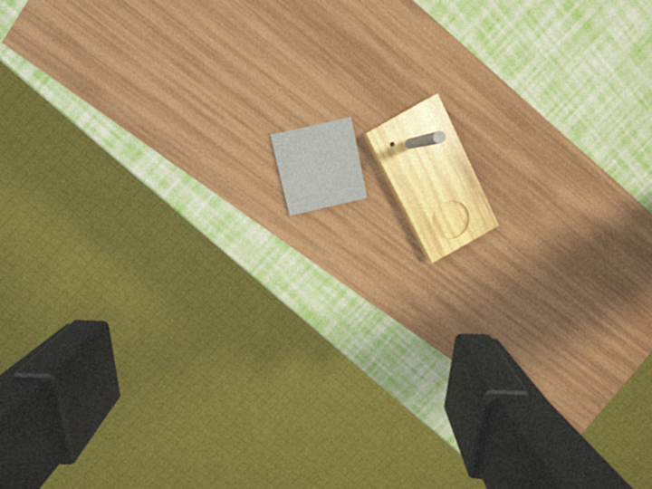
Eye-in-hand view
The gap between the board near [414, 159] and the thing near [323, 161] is 7 mm.
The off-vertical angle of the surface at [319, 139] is 90°.
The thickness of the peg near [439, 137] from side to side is 8 mm.
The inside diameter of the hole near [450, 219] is 32 mm.
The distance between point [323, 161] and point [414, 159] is 73 mm.
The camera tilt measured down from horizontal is 79°.
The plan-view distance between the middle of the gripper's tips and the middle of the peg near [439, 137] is 123 mm.
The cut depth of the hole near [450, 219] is 4 mm.
